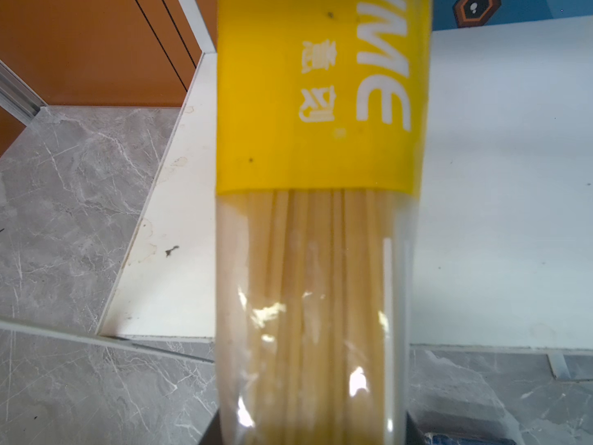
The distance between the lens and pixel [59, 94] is 550 millimeters.
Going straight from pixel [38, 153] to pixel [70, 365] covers 351 millimeters.
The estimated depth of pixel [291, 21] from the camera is 67 millimeters.
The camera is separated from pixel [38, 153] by 480 millimeters.
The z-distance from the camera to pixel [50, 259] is 372 millimeters.
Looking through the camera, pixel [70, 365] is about 303 millimeters away.
